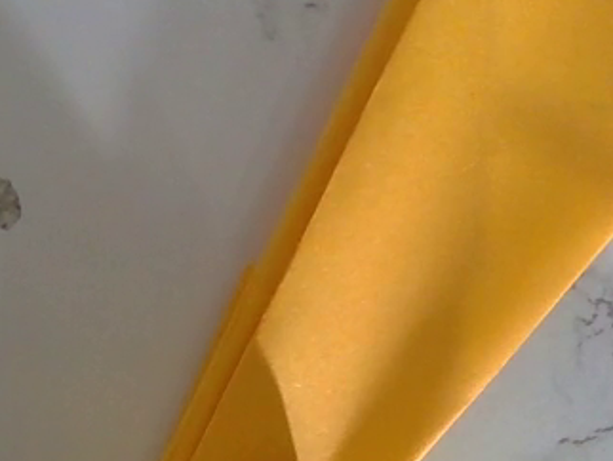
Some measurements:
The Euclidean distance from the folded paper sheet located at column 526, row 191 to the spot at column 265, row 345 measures 4.5 cm.
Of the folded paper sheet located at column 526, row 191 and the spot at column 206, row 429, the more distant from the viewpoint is the folded paper sheet located at column 526, row 191.
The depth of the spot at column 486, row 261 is 10.3 cm.
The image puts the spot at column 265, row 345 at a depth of 8.5 cm.
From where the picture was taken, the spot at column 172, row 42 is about 7.8 cm away.
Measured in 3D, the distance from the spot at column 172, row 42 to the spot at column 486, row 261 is 5.2 cm.
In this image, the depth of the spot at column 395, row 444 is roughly 9.7 cm.
